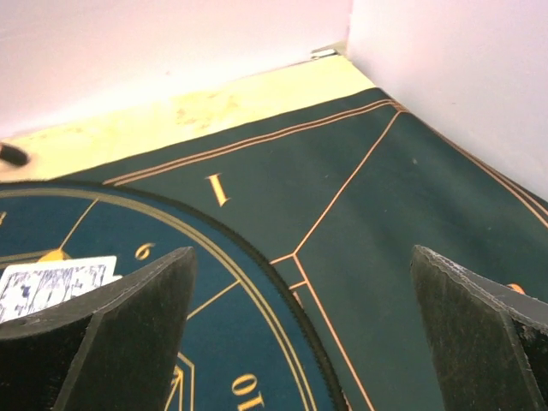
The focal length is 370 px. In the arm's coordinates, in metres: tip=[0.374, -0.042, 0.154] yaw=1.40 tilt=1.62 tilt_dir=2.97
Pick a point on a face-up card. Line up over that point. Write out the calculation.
Face-up card: pixel (39, 284)
Where the gripper would land: (312, 395)
Error right in the image ≈ -0.210 m
Error up in the image ≈ 0.077 m
Image right, in the arm's axes = (cos(yaw), sin(yaw)) = (cos(1.40), sin(1.40)) = (0.170, 0.985)
Image up, in the arm's axes = (-sin(yaw), cos(yaw)) = (-0.985, 0.170)
Move = error right × image right + error up × image up = -0.210 × (0.170, 0.985) + 0.077 × (-0.985, 0.170) = (-0.112, -0.194) m
Target = tip + move = (0.374, -0.042) + (-0.112, -0.194) = (0.262, -0.236) m
Length of the move = √((-0.112)² + (-0.194)²) = 0.224 m
Lined up to begin with (within 0.02 m)? 0.224 ≥ 0.02, so no
